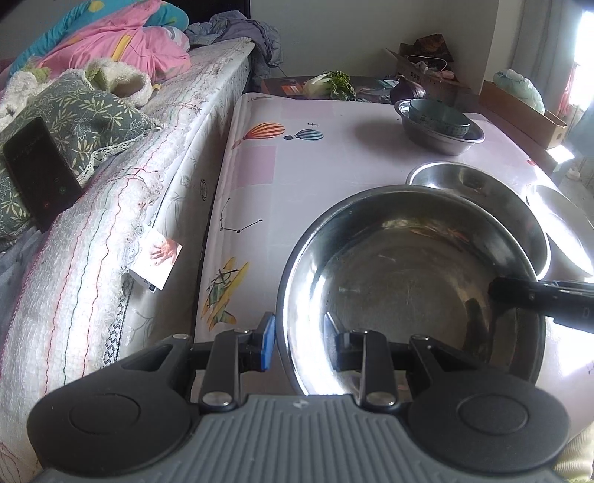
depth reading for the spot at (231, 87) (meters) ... 0.815
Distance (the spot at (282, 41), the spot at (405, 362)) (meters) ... 1.971
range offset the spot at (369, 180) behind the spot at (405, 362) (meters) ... 0.251
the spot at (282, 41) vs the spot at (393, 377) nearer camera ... spot at (393, 377)
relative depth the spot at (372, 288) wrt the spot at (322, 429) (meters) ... 0.132
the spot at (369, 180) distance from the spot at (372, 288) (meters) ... 0.201
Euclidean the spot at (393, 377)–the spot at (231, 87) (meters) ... 0.998
